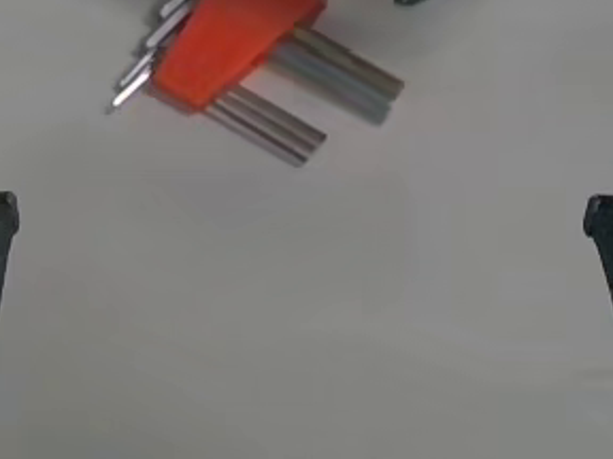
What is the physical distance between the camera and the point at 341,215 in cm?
19.7

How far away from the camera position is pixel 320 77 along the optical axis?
8.53 inches

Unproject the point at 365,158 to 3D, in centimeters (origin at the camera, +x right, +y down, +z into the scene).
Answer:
(1.4, -1.7, 20.5)

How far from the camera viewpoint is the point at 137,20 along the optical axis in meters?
0.220

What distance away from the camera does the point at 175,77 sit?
20.9cm

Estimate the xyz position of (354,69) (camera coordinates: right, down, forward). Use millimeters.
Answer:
(12, -42, 218)

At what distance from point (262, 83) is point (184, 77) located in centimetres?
2.0

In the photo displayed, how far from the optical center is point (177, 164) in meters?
0.199

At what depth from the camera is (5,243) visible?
0.097m

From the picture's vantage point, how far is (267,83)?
0.704ft

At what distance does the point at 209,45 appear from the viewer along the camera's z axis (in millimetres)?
214

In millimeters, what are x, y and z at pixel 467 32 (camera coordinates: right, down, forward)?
(43, -53, 228)

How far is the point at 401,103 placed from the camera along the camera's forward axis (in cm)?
21.5
